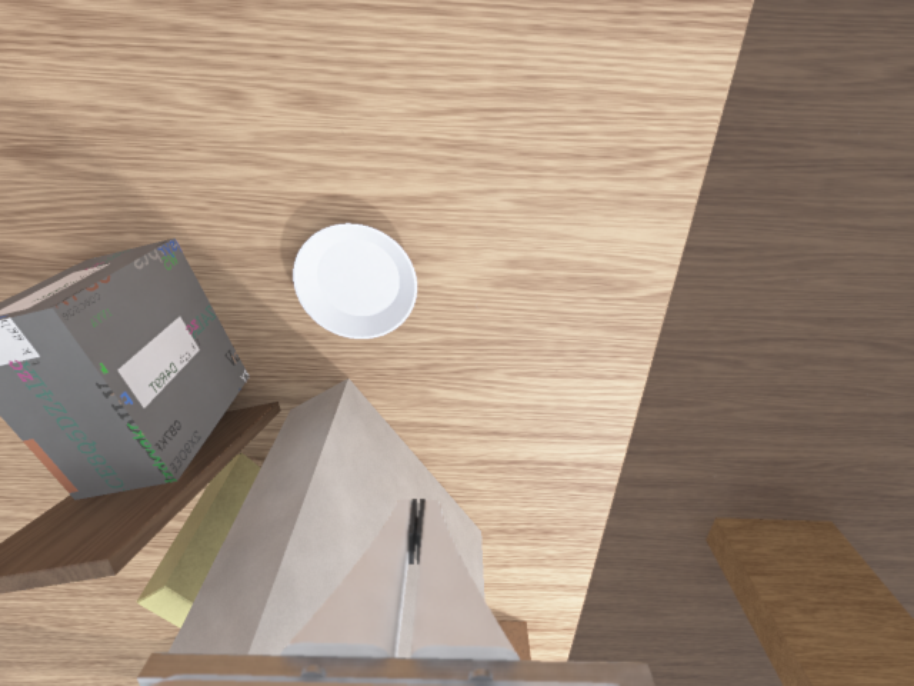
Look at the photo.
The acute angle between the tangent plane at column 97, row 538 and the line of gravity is 14 degrees.
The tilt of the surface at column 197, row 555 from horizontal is 90 degrees.
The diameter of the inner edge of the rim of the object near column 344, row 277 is 6.3 centimeters.
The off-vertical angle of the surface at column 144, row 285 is 0 degrees.
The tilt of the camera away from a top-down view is 29 degrees.
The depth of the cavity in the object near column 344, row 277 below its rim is 0.8 centimeters.
